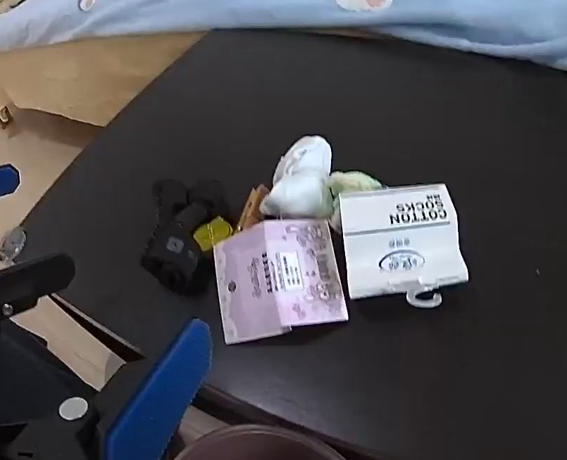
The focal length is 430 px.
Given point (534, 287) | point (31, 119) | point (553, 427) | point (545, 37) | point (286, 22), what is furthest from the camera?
point (31, 119)

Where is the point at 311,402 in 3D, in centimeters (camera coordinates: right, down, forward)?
(1.1, 9.3, 22.1)

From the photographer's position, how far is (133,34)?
0.634m

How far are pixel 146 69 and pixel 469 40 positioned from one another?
52.9 centimetres

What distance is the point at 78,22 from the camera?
68.5 centimetres

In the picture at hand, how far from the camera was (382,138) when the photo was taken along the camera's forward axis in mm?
337

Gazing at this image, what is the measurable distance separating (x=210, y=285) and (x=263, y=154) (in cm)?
12.5

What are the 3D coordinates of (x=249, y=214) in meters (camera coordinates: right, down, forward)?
(-0.023, -0.010, 0.294)

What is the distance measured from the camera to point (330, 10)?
0.458 metres

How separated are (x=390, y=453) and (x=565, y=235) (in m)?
0.180

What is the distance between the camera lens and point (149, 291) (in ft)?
0.957

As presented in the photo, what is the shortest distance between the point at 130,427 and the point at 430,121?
1.080 feet

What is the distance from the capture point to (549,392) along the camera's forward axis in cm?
18.7

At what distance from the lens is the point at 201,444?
385mm

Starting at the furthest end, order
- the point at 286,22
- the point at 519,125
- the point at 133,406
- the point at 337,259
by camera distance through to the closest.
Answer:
the point at 286,22, the point at 519,125, the point at 337,259, the point at 133,406

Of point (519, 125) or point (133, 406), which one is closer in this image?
point (133, 406)

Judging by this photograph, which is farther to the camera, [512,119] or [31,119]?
[31,119]

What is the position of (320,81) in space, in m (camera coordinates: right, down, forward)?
(0.033, -0.146, 0.408)

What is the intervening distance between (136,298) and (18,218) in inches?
38.35

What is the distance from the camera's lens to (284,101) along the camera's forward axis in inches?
15.66

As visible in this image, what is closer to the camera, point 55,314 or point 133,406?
point 133,406

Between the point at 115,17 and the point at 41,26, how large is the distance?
279 millimetres

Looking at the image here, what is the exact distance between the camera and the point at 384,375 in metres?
0.221
